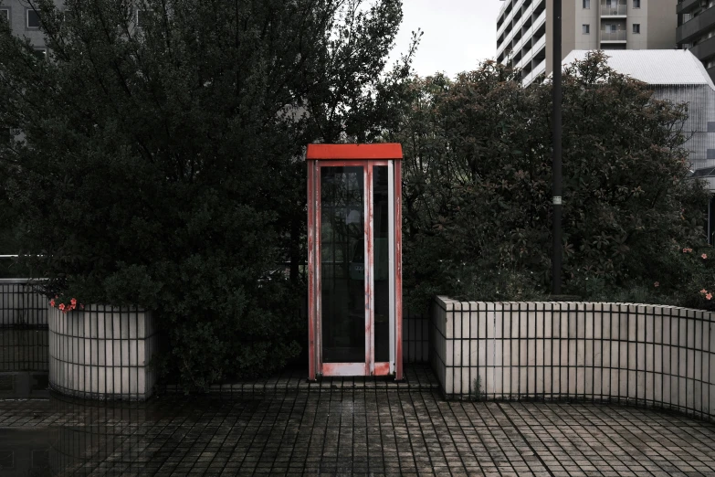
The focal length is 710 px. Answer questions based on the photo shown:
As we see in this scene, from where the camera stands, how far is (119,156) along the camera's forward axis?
6.71 m

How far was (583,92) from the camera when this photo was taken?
930cm

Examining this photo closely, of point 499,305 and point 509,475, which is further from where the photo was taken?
point 499,305

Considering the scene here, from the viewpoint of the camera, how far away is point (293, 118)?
8781 mm

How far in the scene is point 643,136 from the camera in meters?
9.29

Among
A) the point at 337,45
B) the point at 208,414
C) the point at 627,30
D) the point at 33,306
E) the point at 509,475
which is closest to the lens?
the point at 509,475

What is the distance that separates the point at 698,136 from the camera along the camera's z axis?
33156mm

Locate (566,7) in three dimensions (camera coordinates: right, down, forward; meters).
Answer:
(21.14, -23.31, 71.94)

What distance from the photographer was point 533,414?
22.3 ft

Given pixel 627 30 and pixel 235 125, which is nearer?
pixel 235 125

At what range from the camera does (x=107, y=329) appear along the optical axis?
286 inches

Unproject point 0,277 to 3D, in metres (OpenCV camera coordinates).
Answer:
(-6.27, 0.68, 12.50)

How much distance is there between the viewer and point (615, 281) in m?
8.84

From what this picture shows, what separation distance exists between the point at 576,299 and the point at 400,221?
211 cm

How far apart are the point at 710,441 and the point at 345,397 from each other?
3.40 m

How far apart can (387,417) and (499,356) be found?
1413mm

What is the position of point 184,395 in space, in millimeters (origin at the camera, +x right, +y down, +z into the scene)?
(-1810, 1642, 7461)

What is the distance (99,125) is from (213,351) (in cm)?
257

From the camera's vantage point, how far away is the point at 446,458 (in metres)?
5.50

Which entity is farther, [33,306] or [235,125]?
[33,306]

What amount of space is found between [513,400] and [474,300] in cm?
110

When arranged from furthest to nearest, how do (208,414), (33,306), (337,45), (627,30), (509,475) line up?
(627,30), (33,306), (337,45), (208,414), (509,475)

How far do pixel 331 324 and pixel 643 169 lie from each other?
4370mm
